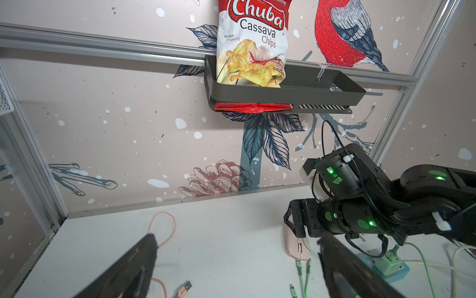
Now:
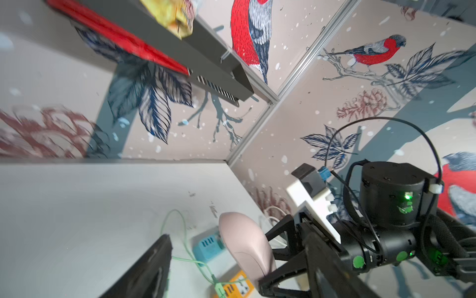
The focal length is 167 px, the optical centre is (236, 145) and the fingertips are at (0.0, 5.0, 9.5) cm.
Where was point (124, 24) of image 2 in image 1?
[244, 99]
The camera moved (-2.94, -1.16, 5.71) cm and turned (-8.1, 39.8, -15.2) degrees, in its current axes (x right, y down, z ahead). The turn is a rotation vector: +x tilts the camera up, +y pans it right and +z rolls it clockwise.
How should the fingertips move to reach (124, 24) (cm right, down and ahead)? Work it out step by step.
Match in image 1: (244, 99)
Lens distortion: small, but non-square pixels can throw off triangulation
Depth ≈ 20.8 cm
Right of the camera ≈ -14.1 cm
Down from the camera ≈ -14.1 cm
From the fingertips = (right, down, depth) − fingertips = (-14.1, -14.1, 20.8) − (0.0, 5.0, 9.5) = (-14.1, -19.1, 11.3) cm
Would the fingertips close on that exact spot? no
